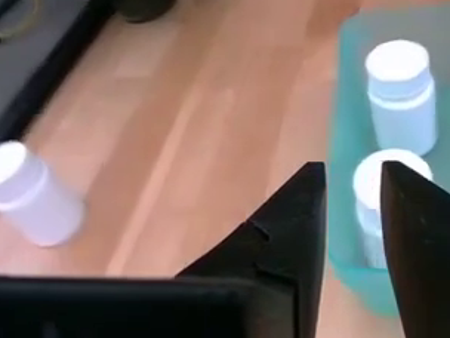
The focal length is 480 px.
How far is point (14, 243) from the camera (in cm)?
33.6
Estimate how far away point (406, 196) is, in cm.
8.5
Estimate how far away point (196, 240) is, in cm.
30.5
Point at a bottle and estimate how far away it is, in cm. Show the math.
Pixel: (397, 60)
Edge pixels: (369, 100), (434, 96)
Span in the image = sqrt((434 - 369)^2 + (100 - 96)^2) = 65 px
Actual span ≈ 3.9 cm
Distance from the camera = focal length * actual span / span in the image = 480 * 3.9 / 65 = 28.8 cm
